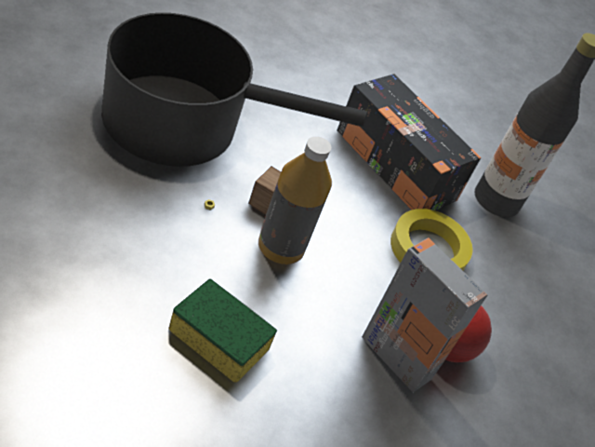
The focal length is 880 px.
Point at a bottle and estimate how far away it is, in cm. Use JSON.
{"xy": [535, 136], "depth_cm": 121.5}
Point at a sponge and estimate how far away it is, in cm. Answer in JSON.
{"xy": [222, 330], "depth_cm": 99.9}
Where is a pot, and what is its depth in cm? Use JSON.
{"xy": [188, 75], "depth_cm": 133.6}
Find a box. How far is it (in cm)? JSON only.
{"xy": [409, 144], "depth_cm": 124.3}
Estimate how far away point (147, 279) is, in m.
1.07
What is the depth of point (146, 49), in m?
1.29
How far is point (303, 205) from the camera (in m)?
1.07
